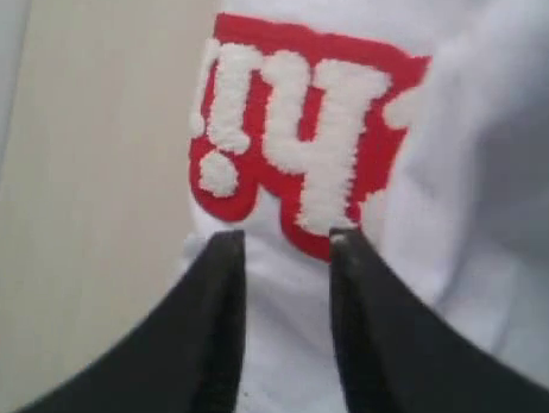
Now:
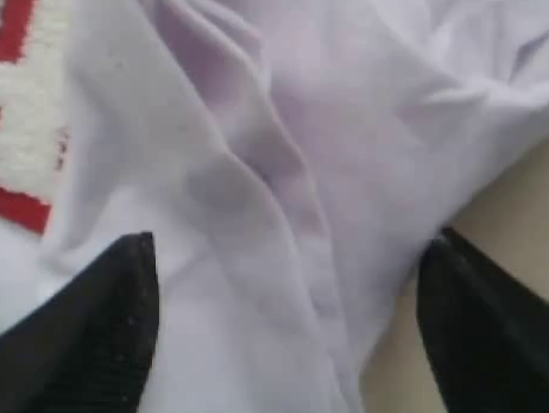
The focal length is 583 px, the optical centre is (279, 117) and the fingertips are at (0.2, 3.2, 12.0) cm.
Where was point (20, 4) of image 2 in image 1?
[314, 100]
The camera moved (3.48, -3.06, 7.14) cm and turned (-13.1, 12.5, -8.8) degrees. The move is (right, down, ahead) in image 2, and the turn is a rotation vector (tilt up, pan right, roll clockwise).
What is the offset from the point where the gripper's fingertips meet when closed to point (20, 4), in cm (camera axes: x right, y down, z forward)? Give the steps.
In image 1: (314, 100)
Lens distortion: small
Without the rotation = (314, 100) rotated by (13.1, -12.5, 8.8) degrees = (198, -42)
Disparity in x = 198 − 20 = 178 px
Pixels from centre = 198 − 279 = -81 px
Depth = (focal length × move right − pixels from centre × move ahead) / disparity = (583 × 3.48 − (-81) × 7.14) / 178 = (2028.84 − (-578.34)) / 178 = 2607.18 / 178 = 14.6 cm
Right of the camera = (x − centre x) × depth / focal length = (20 − 279) × 14.6 / 583 = -6.5 cm
Down from the camera = (y − centre y) × depth / focal length = (4 − 117) × 14.6 / 583 = -2.8 cm
From the fingertips = (right, down, depth) − fingertips = (-6.5, -2.8, 14.6) − (0.2, 3.2, 12.0) = (-6.7, -6.0, 2.6) cm
Between the fingers? no
